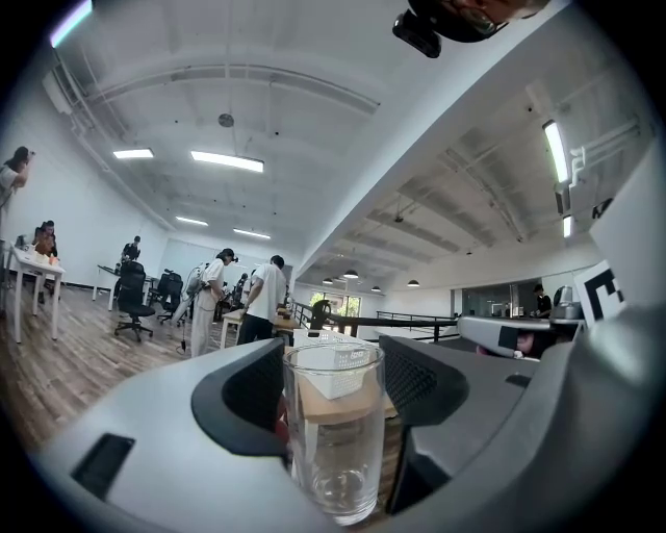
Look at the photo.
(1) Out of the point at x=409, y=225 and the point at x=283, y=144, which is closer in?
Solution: the point at x=283, y=144
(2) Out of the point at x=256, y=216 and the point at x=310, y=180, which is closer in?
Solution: the point at x=310, y=180
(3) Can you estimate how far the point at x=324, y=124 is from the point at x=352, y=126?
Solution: 0.45 metres
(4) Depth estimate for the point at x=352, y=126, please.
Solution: 2.03 metres
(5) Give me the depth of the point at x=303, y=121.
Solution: 2.00 metres
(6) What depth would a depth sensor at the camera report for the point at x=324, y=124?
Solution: 2.04 metres
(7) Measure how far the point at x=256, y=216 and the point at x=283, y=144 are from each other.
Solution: 3.39 metres
